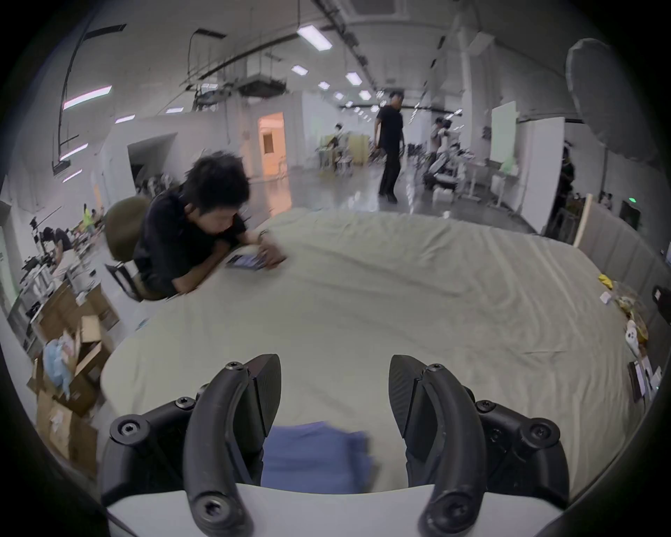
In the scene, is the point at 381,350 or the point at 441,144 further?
the point at 441,144

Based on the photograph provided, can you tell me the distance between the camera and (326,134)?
6.049m

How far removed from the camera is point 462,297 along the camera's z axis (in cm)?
45.7

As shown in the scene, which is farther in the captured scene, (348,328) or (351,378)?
(348,328)

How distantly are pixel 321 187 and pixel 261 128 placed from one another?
4.426m

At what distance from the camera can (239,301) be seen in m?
0.494

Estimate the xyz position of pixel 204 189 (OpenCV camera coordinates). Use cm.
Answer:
(-33.5, -20.5, 41.2)

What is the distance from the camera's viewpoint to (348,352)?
1.181 ft

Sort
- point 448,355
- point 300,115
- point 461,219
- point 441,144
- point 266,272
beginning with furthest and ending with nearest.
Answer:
point 300,115
point 441,144
point 461,219
point 266,272
point 448,355

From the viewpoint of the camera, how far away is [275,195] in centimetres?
395.1

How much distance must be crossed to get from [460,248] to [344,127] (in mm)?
7012

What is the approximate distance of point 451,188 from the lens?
3.304 m

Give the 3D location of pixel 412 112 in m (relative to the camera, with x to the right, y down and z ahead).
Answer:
(2.501, -5.125, 4.841)

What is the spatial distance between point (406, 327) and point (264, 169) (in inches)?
302.95

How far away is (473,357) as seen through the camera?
1.026 ft

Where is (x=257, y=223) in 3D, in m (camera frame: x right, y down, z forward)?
(-1.016, -0.599, 2.415)

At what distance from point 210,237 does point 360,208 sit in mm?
2520

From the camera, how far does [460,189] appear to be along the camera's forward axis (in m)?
3.567

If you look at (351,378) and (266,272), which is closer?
(351,378)

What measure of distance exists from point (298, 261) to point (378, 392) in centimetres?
46.3

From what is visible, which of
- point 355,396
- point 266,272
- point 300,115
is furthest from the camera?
point 300,115

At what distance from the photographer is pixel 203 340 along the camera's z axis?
38.1 centimetres

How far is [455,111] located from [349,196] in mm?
5142
